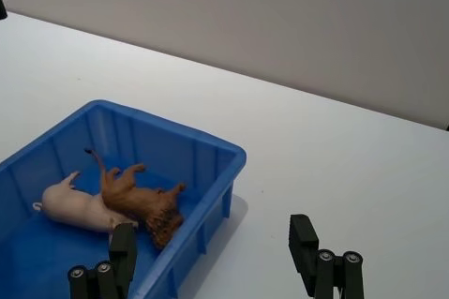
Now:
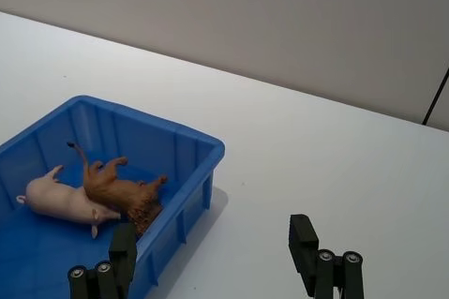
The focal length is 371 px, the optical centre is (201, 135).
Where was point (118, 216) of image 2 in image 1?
[136, 224]
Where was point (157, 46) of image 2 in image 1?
[171, 48]
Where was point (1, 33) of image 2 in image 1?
[14, 34]
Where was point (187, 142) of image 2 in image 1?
[206, 149]
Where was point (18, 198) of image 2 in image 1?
[34, 205]
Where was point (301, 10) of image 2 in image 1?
[321, 13]
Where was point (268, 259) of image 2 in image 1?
[291, 271]
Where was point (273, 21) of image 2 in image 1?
[291, 23]
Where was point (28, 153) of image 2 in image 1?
[44, 159]
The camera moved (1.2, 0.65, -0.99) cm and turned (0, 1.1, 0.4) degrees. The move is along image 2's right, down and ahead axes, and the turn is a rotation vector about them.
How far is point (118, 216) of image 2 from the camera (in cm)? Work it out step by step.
In image 1: (136, 224)
Lens distortion: small
With the camera's turn undone = (136, 224) rotated by (0, -1.1, -0.4) degrees = (129, 225)
Disparity in x = 129 − 118 = 11 px
Pixels from centre = 129 − 201 = -72 px
Depth = (focal length × move right − pixels from centre × move ahead) ÷ disparity = (371 × 1.2 − (-72) × (-0.99)) ÷ 11 = (445.2 − 71.28) ÷ 11 = 373.92 ÷ 11 = 34.0 cm
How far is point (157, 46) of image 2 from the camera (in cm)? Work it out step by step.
In image 1: (171, 48)
Lens distortion: small
With the camera's turn undone = (171, 48) rotated by (0, -1.1, -0.4) degrees = (163, 48)
Disparity in x = 163 − 157 = 6 px, too small to triangulate
Estimated depth ≈ 63.7 cm
